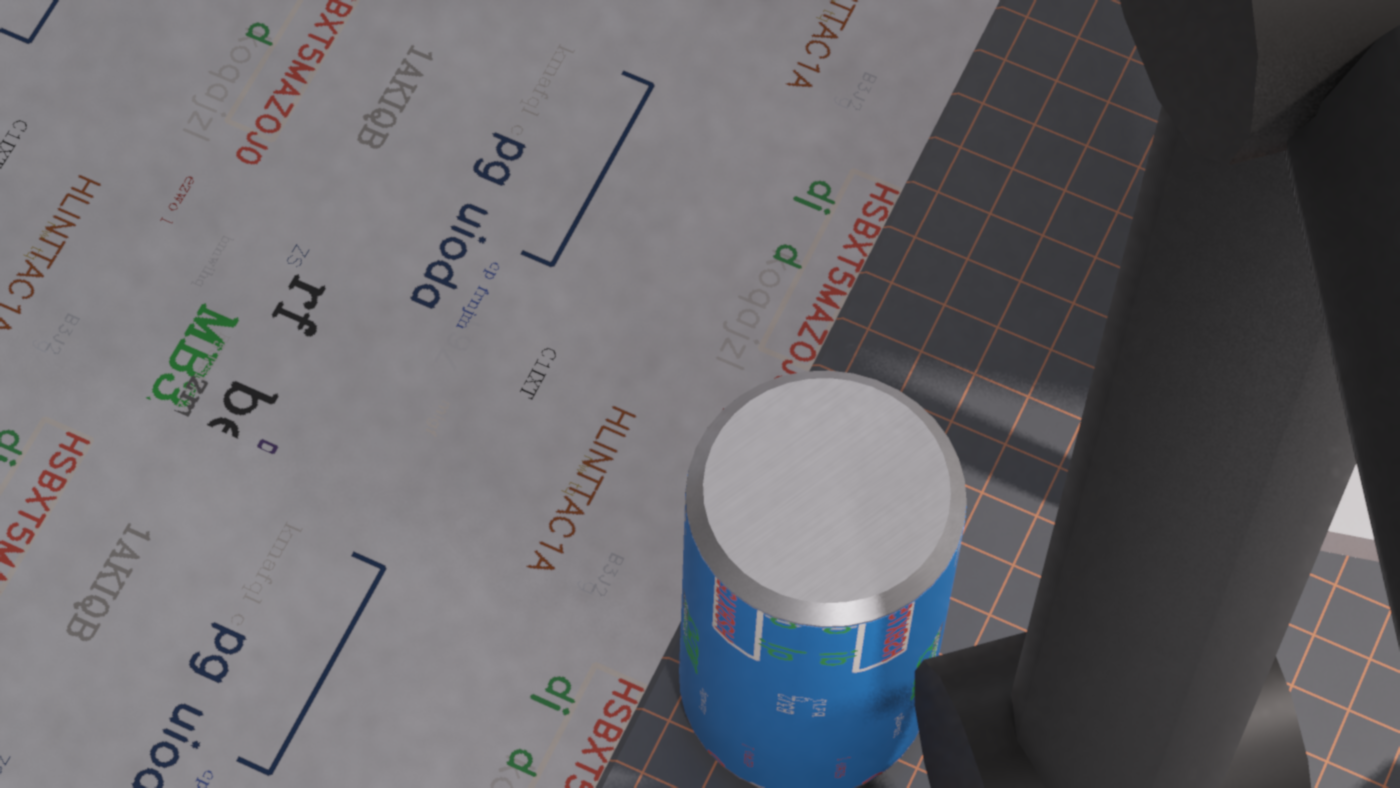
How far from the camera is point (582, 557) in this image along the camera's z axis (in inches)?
69.06

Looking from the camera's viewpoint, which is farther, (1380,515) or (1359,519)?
(1359,519)

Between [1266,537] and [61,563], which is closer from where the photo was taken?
[1266,537]

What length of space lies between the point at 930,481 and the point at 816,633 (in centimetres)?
4.5

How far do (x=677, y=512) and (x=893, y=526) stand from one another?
888mm

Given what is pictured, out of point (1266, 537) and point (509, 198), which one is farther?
point (509, 198)

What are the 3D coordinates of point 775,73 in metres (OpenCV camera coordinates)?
(0.037, -0.159, 1.872)

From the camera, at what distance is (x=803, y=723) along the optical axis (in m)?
0.928

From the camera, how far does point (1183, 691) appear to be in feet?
2.392

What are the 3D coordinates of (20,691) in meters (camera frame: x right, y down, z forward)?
(-0.309, 0.135, 1.720)

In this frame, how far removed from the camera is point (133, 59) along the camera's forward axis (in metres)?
1.869

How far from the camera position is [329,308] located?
180.9 cm

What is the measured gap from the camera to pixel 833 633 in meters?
0.876

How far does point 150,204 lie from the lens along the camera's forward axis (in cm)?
183.3

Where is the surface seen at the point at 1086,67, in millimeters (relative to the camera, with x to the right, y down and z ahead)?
(110, -93, 1078)

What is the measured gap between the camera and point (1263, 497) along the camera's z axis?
2.123 feet

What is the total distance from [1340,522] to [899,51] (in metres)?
0.903

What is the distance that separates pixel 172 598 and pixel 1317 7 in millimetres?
1301

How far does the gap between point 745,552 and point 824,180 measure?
0.981 m

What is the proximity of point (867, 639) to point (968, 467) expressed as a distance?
147mm

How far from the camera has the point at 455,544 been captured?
1.756m

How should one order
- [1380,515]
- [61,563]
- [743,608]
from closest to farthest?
[1380,515], [743,608], [61,563]

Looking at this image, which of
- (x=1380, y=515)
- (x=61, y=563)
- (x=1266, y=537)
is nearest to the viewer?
(x=1380, y=515)
